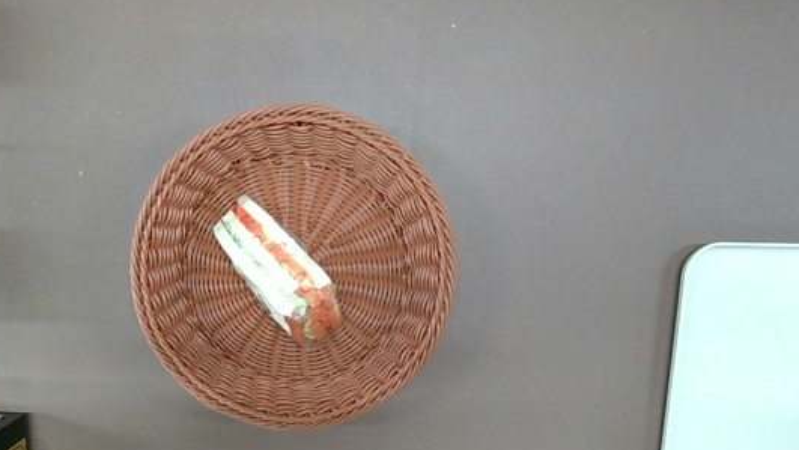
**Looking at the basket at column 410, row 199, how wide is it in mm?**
294 millimeters.

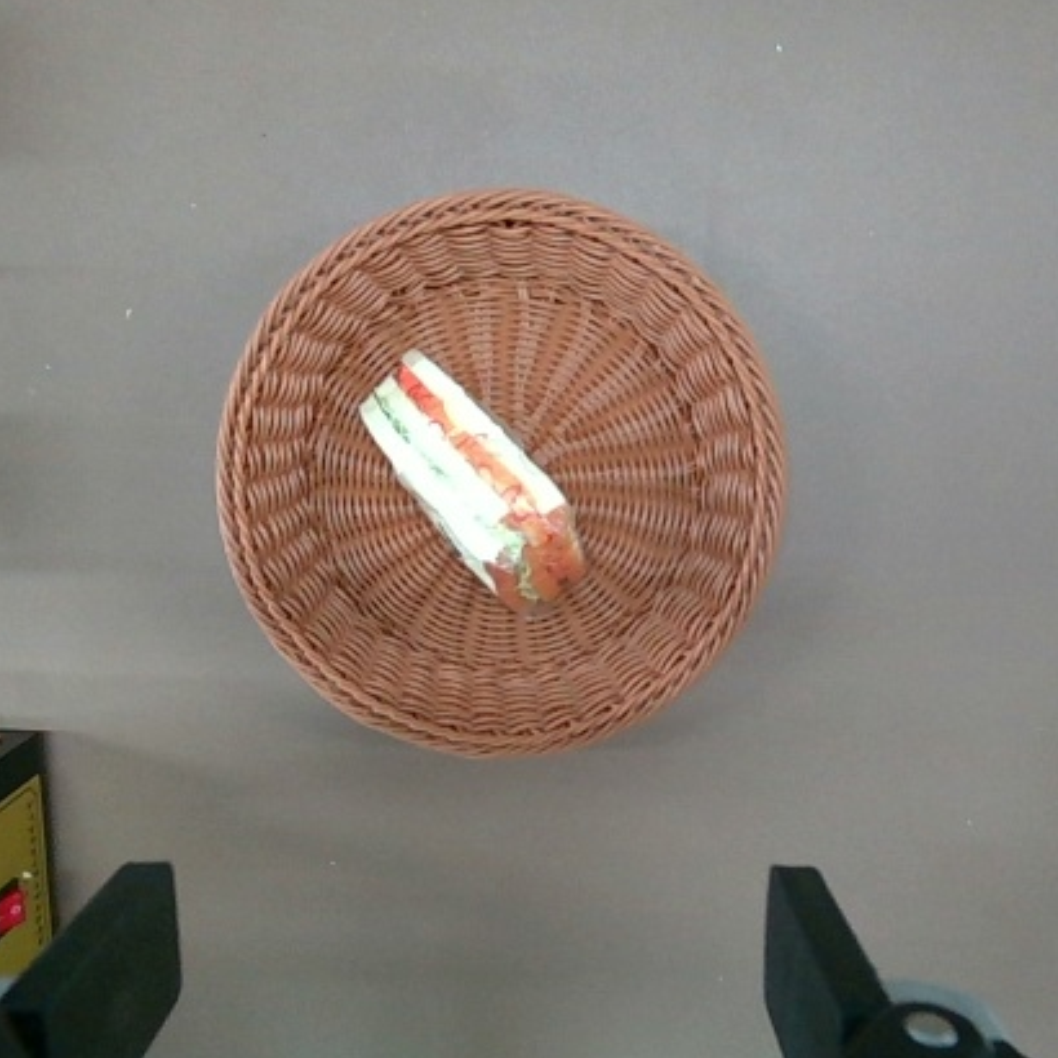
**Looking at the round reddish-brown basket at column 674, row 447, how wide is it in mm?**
292 millimeters.

